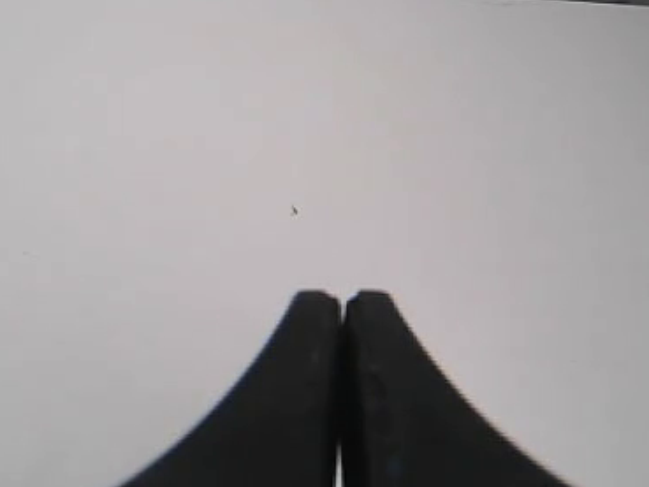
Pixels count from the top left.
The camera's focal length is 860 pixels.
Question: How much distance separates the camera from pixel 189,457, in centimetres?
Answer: 7.6 centimetres

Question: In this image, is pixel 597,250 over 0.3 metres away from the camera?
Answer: Yes

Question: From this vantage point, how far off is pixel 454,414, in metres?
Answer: 0.086 metres

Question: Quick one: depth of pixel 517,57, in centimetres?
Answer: 58.0 centimetres

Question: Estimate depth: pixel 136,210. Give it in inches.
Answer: 16.5 inches

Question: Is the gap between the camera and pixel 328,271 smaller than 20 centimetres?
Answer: No

